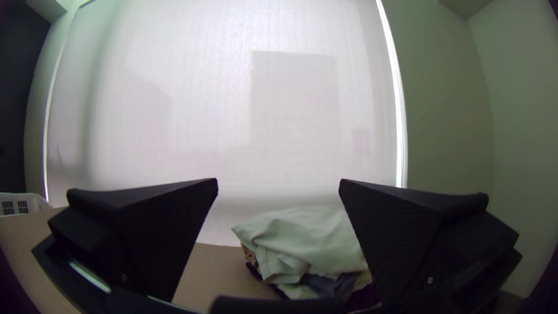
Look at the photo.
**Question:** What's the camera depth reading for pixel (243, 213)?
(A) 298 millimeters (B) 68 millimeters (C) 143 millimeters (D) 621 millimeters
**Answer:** (D) 621 millimeters

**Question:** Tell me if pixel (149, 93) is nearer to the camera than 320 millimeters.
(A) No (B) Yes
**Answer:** (A) No

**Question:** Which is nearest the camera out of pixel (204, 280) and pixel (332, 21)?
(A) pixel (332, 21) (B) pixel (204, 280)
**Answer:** (B) pixel (204, 280)

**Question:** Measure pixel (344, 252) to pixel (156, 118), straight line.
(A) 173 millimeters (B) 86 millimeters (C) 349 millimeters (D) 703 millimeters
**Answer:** (D) 703 millimeters

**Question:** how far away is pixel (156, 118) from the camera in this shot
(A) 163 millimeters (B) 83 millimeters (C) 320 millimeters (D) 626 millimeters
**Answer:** (D) 626 millimeters

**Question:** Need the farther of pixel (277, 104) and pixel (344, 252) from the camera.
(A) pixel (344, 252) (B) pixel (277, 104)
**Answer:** (B) pixel (277, 104)

